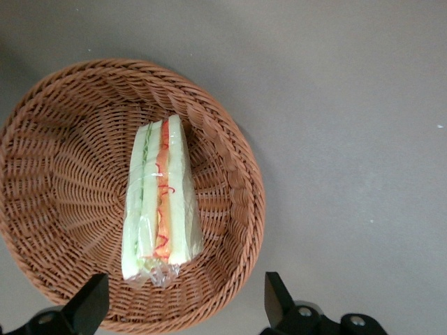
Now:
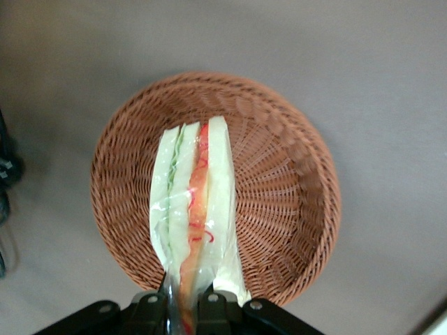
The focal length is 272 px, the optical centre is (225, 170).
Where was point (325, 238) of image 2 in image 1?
[237, 274]
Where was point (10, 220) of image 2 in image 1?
out of view
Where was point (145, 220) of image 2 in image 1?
[56, 203]
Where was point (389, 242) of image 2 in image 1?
[299, 288]
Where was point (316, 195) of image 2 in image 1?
[241, 228]
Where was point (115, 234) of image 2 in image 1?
[13, 210]
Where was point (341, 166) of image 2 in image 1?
[276, 204]
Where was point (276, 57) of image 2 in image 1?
[244, 76]
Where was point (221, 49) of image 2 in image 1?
[191, 48]
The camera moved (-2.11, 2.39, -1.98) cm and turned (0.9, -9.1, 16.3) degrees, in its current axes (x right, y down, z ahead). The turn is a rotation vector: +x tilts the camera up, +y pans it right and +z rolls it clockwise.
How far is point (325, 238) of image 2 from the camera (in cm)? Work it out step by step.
Match in image 1: (237, 274)
Lens distortion: small
Corrected for the turn = (237, 274) rotated by (-0.9, 9.1, -16.3) degrees = (311, 268)
Shift in y = 268 − 238 = 30 px
Pixels from centre = 268 − 170 = 98 px
Depth = (focal length × move down − pixels from centre × move ahead) / shift = (272 × 2.39 − 98 × (-1.98)) / 30 = (650.08 − (-194.04)) / 30 = 844.12 / 30 = 28.1 cm
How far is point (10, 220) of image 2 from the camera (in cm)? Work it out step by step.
Match in image 1: out of view, so can't triangulate
Depth by eye ≈ 44.2 cm
